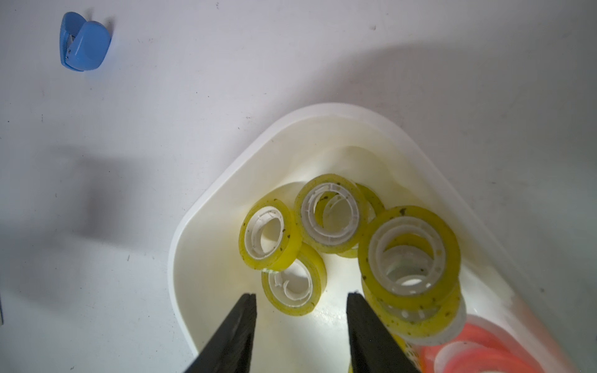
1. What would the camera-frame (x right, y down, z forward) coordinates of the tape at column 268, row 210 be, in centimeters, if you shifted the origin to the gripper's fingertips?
(-2.5, -3.1, 7.0)
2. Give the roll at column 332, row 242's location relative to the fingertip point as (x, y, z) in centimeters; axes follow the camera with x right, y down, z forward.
(2.0, -1.7, 3.4)
